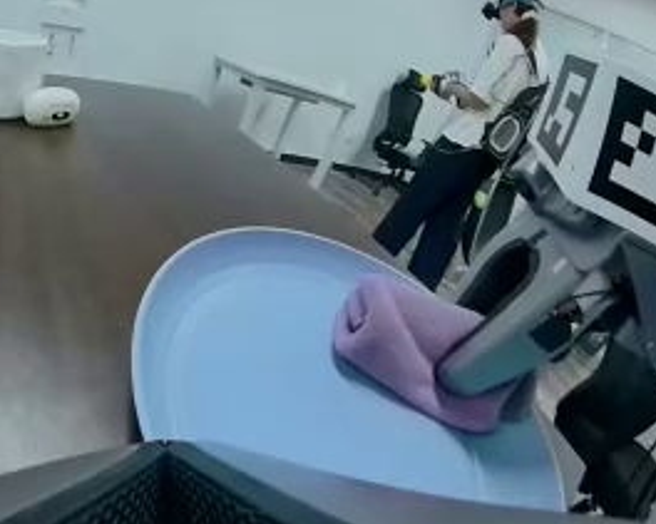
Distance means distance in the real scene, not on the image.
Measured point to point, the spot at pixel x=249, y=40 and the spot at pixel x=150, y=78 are eighty-four centimetres apart.
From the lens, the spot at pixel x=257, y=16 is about two hundred fifty-seven centimetres away.
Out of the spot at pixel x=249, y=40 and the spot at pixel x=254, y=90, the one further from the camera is the spot at pixel x=249, y=40.
